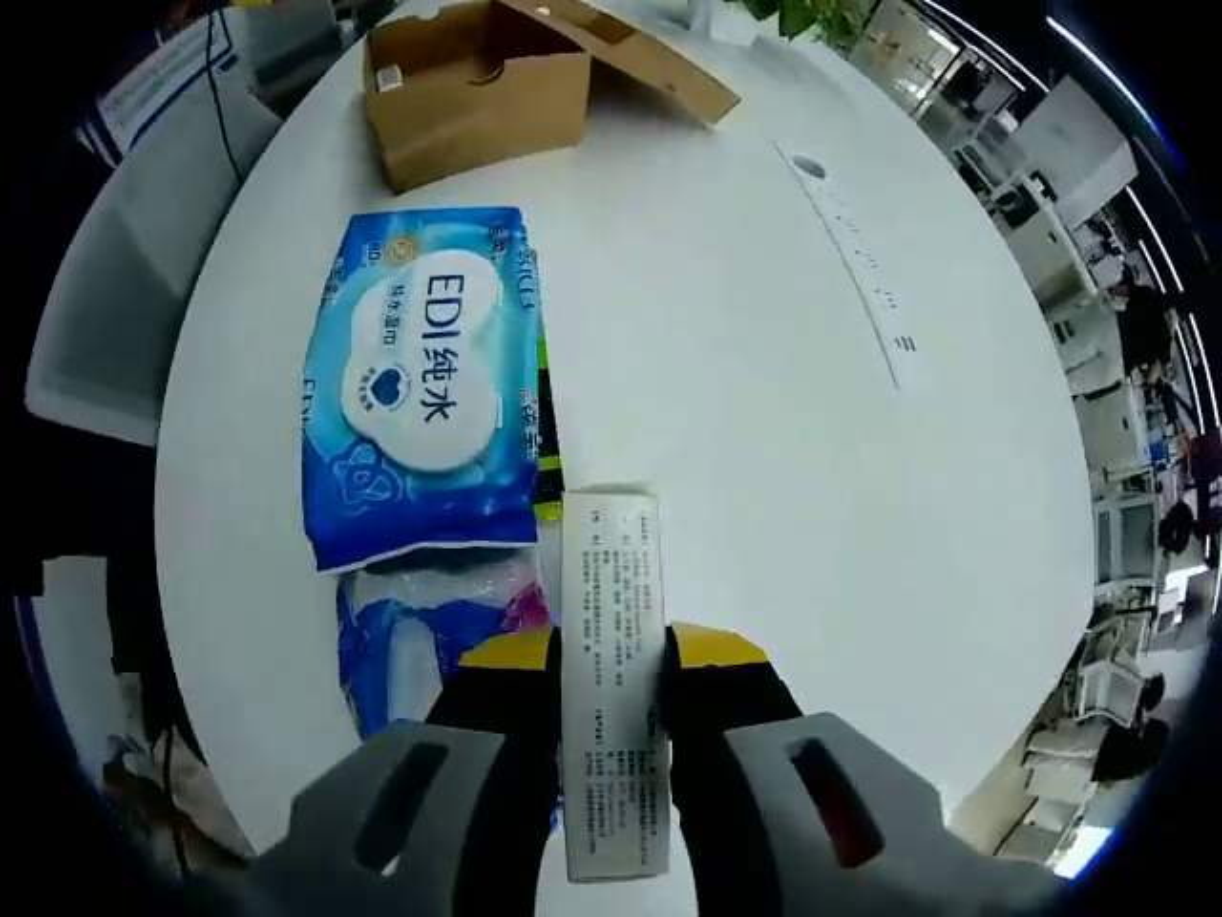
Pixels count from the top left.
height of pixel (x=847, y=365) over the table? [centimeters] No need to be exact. 0 centimeters.
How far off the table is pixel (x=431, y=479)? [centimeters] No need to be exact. 4 centimeters.
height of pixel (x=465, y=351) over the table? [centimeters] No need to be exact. 4 centimeters.
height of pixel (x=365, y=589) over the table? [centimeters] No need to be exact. 4 centimeters.
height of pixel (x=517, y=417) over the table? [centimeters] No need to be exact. 3 centimeters.
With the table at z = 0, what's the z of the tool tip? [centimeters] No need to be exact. 6 centimeters.
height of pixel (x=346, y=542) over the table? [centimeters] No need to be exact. 4 centimeters.
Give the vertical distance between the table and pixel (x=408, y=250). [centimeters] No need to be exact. 4 centimeters.
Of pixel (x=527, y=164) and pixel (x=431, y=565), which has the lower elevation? Pixel (x=527, y=164).
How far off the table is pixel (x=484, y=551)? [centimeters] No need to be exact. 4 centimeters.
